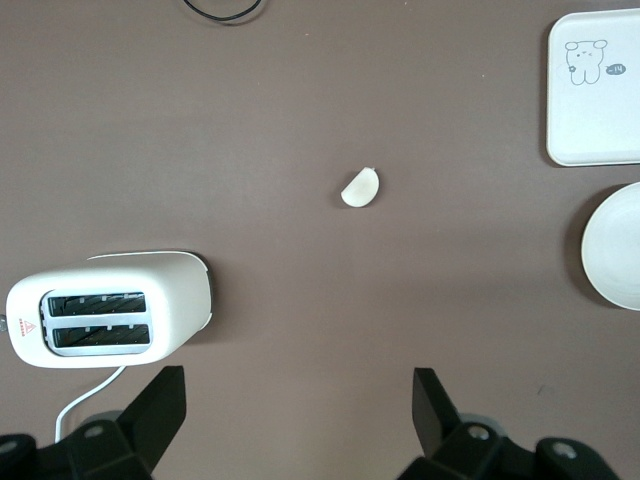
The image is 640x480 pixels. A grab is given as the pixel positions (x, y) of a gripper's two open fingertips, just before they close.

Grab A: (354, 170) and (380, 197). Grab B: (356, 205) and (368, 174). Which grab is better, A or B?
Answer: A

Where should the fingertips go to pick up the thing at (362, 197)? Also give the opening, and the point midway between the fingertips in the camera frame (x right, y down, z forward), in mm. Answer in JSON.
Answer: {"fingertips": [[347, 176], [376, 203]], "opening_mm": 61, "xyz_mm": [61, -85, 609]}

